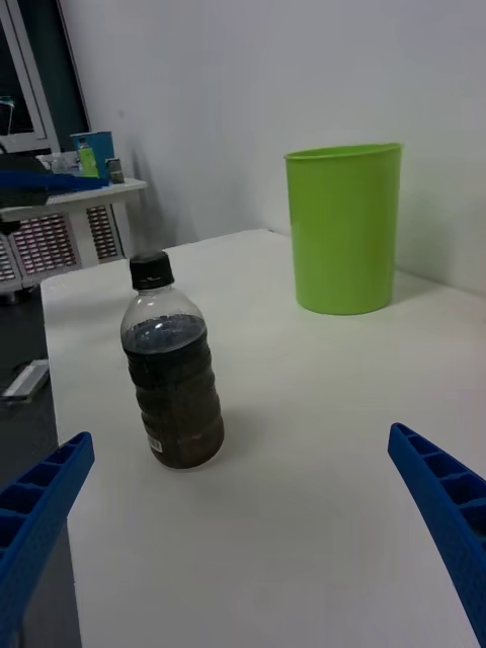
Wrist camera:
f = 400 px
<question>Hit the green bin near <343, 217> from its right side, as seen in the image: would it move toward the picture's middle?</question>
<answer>Yes</answer>
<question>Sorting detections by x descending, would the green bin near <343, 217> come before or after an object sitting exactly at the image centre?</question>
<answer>Before</answer>
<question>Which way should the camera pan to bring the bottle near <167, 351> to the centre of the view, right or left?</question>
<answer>Left</answer>
